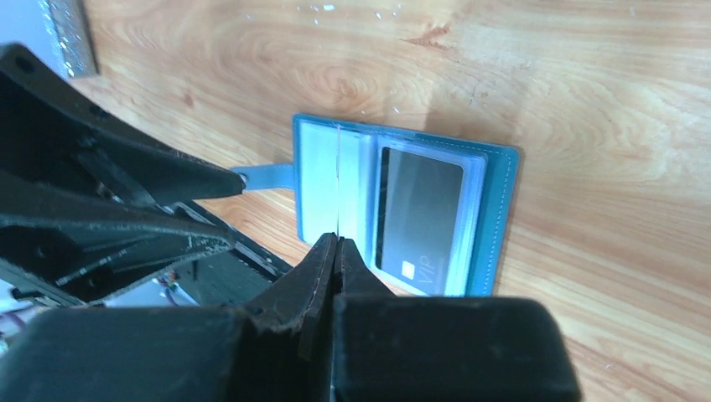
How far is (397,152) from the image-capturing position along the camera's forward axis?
209 millimetres

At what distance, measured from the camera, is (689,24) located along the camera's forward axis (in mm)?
131

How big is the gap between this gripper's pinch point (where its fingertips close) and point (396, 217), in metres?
0.080

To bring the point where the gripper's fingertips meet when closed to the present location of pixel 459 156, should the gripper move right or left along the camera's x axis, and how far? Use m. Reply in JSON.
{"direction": "right", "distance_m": 0.060}

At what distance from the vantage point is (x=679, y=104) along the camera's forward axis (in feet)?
0.454

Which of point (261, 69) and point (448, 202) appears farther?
point (261, 69)

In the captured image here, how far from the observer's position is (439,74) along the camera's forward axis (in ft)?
0.632

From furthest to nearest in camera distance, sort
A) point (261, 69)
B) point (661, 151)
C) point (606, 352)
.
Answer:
point (261, 69)
point (606, 352)
point (661, 151)

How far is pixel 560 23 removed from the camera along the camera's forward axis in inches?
6.06

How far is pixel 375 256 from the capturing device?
245mm

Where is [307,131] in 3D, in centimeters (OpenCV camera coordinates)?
(-3.1, -4.8, 25.1)

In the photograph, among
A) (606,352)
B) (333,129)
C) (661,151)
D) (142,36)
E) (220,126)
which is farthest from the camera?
(142,36)

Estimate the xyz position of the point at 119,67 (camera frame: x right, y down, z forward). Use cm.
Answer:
(-27.9, -15.8, 42.7)

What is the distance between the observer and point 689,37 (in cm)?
13.2

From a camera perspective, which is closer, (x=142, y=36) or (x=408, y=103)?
(x=408, y=103)

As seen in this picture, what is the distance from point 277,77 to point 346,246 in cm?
18.8

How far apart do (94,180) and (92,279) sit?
2.13 inches

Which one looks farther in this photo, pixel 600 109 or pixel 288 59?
pixel 288 59

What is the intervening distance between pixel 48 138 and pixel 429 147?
19.2 cm

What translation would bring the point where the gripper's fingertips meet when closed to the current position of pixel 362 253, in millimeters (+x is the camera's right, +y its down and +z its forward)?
(13, 20, 103)

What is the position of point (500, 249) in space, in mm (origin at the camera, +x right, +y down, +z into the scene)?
(81, 28, 195)

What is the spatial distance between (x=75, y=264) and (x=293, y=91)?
0.169 meters

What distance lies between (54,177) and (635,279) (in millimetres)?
283

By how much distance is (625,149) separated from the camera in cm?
15.2

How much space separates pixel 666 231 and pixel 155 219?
226 mm

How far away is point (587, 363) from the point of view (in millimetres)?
188

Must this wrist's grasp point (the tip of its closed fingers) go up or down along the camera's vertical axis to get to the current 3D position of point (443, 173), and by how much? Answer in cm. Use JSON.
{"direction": "up", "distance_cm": 3.2}
